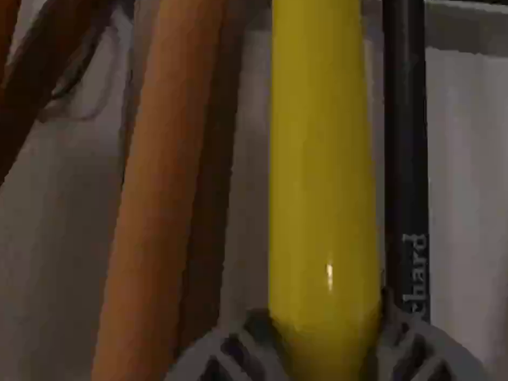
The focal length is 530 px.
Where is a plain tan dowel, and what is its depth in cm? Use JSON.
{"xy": [138, 324], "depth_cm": 19.9}
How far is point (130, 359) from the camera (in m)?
0.195
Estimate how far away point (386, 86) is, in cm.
34.0
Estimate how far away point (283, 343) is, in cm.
9.7
